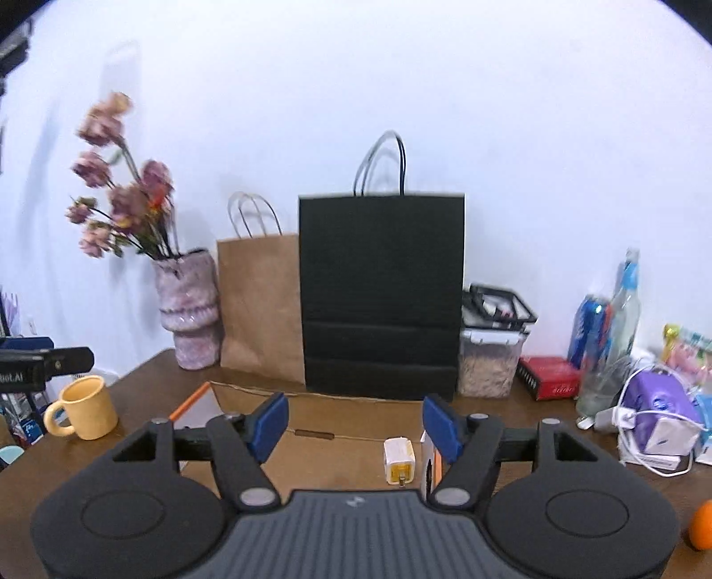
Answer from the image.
Find the depth of point [254, 218].
0.612 m
Compare the depth of point [561, 178] and point [261, 136]. Which is farther?
point [261, 136]
Which is closer: point [516, 143], point [151, 349]?
point [516, 143]
In three-dimensional space, how far apart are point [505, 327] and point [261, 136]?
0.559 m
Where along the depth axis is point [275, 467], counting from the camera?
0.391 m
Depth to point [505, 327], please.
0.473 m
Taking depth into account, what's the distance between point [151, 349] and point [275, 467]?
0.646 m
